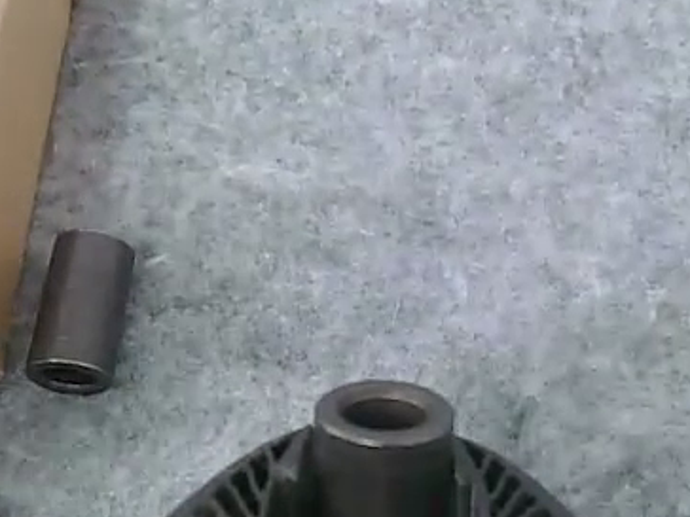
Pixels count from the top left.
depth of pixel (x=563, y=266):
23.3 cm.
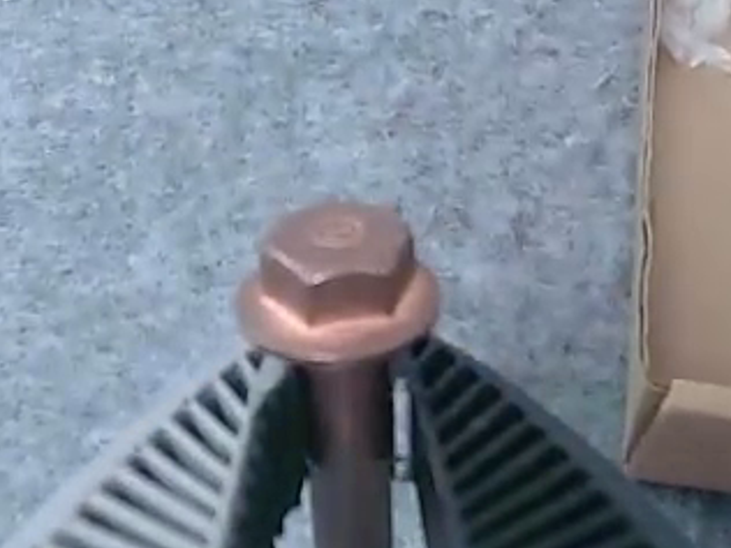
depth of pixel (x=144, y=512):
9.9 cm.
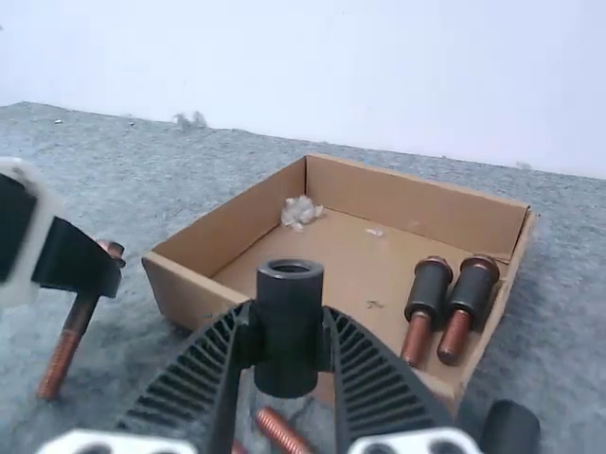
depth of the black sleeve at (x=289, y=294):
11.5 cm.
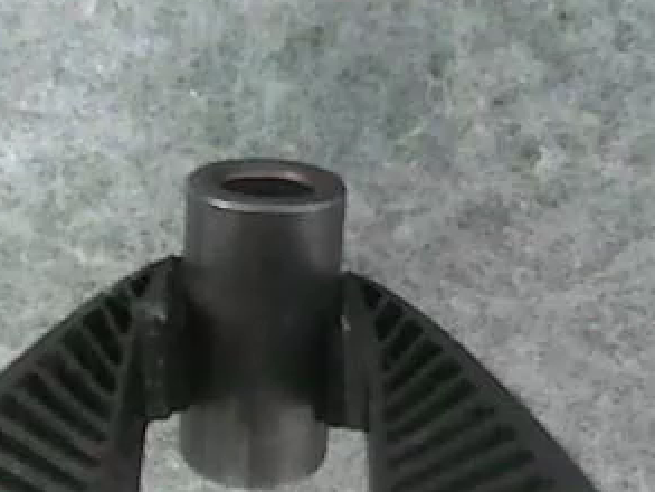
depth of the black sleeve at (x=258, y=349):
11.9 cm.
